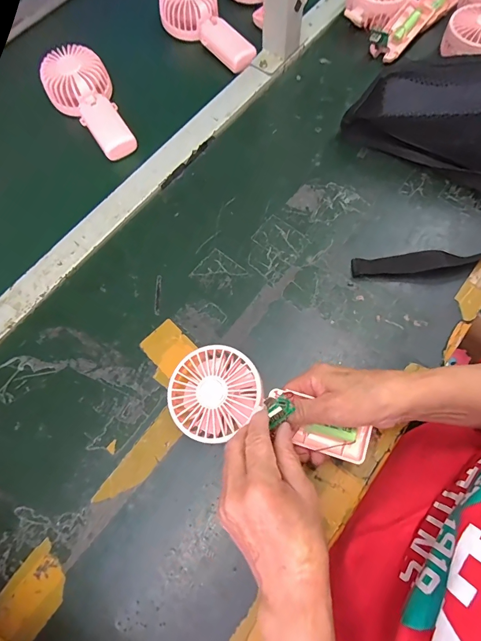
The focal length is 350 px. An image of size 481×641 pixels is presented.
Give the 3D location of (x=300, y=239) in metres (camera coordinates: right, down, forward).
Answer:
(0.073, -0.096, 0.430)

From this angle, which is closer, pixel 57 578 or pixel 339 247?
pixel 57 578

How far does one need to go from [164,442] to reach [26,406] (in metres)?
0.153

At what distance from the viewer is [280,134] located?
49.4cm

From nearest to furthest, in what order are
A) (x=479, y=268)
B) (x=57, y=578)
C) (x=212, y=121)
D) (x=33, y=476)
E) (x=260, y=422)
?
(x=260, y=422)
(x=57, y=578)
(x=33, y=476)
(x=479, y=268)
(x=212, y=121)

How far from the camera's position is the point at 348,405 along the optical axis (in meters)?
0.280

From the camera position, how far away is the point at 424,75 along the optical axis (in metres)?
0.408

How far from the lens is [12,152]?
49.8 cm

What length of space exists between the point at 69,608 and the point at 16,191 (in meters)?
0.502

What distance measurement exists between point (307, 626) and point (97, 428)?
0.253 meters

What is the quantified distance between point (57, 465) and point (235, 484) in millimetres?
206

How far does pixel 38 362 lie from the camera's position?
0.386 meters

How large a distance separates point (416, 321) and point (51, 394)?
0.398 m

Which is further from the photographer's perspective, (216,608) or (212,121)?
(212,121)

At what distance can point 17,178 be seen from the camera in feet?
1.646

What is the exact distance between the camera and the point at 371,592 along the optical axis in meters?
0.288

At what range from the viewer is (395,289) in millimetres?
394

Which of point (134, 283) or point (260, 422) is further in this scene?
point (134, 283)

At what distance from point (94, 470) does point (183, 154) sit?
397 millimetres

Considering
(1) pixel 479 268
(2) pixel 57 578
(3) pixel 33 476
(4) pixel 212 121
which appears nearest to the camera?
(2) pixel 57 578

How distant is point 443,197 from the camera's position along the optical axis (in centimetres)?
44.1

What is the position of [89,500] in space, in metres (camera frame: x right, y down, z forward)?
(-0.144, 0.174, 0.329)

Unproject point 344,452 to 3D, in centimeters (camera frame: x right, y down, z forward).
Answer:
(9.2, 11.9, 30.3)
